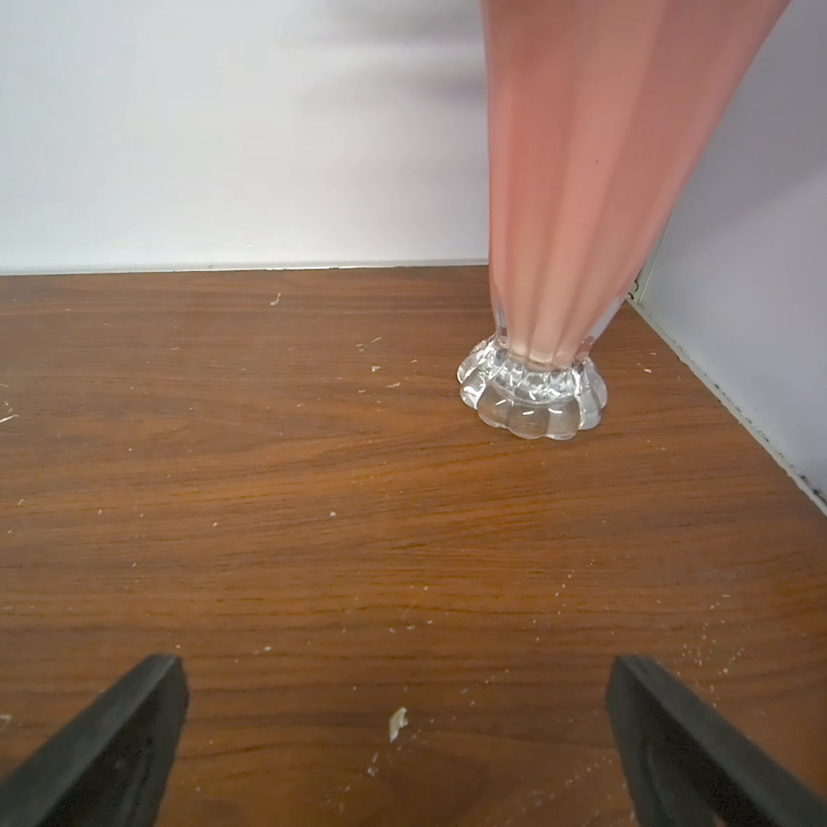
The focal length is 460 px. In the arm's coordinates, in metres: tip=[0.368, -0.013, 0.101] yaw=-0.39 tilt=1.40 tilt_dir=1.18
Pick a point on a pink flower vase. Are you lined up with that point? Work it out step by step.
Pink flower vase: pixel (602, 178)
Where the gripper would land if lowered straight down: (379, 825)
Offset right in the picture ≈ 0.089 m
Offset up in the picture ≈ 0.160 m
Picture right, in the arm's axes = (cos(yaw), sin(yaw)) = (cos(-0.39), sin(-0.39)) = (0.925, -0.380)
Picture up, in the arm's axes = (-sin(yaw), cos(yaw)) = (0.380, 0.925)
Move = offset right × picture right + offset up × picture up = 0.089 × (0.925, -0.380) + 0.160 × (0.380, 0.925) = (0.143, 0.114) m
Target = tip + move = (0.368, -0.013) + (0.143, 0.114) = (0.511, 0.101) m
Distance to move = √(0.143² + 0.114²) = 0.183 m
Lined up (within 0.02 m)? 0.183 ≥ 0.02, so no
